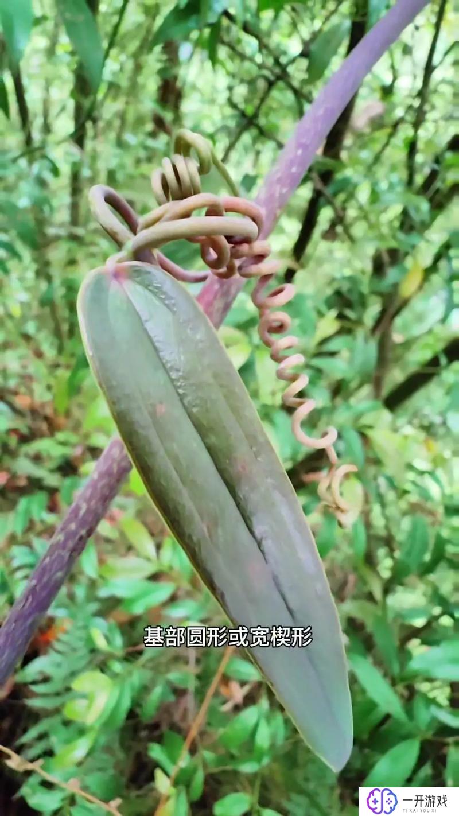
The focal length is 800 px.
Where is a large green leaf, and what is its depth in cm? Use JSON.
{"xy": [217, 483], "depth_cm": 17.0}
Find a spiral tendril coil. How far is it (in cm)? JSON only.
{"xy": [224, 260], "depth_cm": 18.0}
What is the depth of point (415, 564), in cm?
26.8
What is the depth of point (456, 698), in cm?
26.3
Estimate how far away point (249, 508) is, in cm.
17.6
